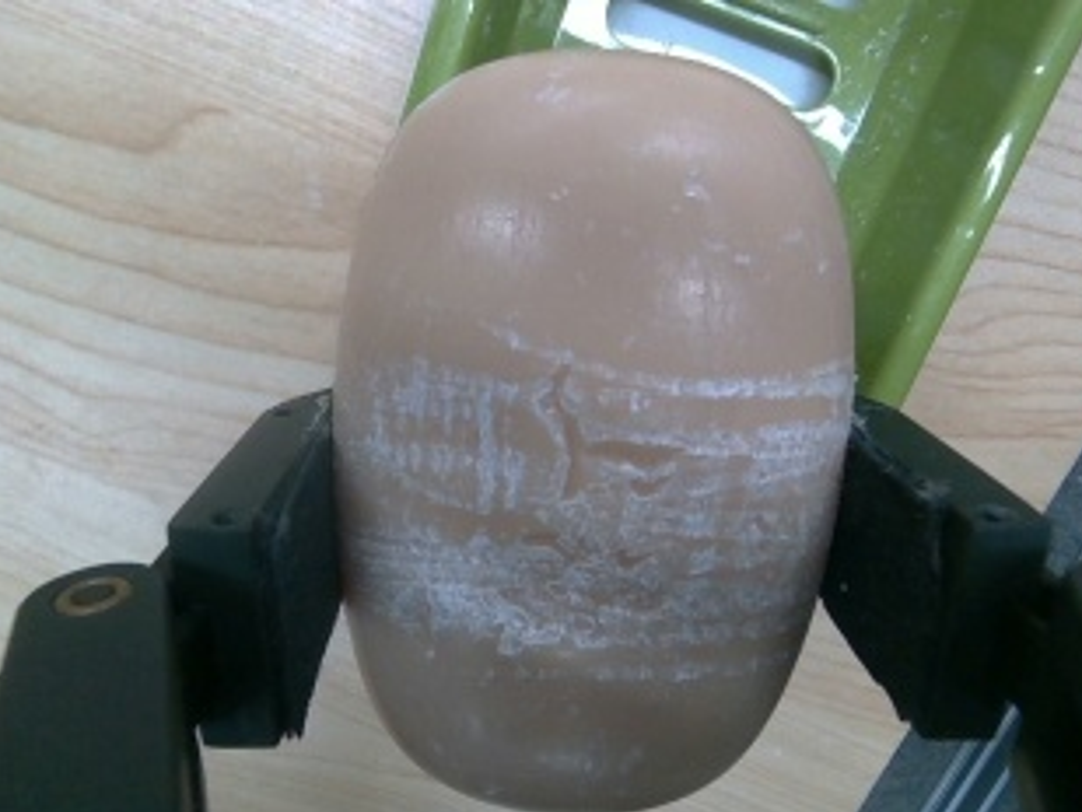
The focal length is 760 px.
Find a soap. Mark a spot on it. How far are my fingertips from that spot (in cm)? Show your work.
Where the fingertips would meet: at (591, 463), depth ≈ 11.2 cm
Soap: at (590, 411), depth ≈ 7.0 cm
Ahead = object depth − fingertip depth = 7.0 − 11.2 = -4.2 cm
Right of the fingertips ≈ -0.3 cm
Down from the fingertips ≈ -0.7 cm
Total distance = √(ahead² + right² + down²) = √((-4.2)² + (-0.3)² + (-0.7)²) = 4.3 cm
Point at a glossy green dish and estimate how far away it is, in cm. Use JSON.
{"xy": [943, 71], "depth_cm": 13.1}
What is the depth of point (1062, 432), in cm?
16.6
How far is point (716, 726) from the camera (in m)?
0.080
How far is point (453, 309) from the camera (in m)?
0.070
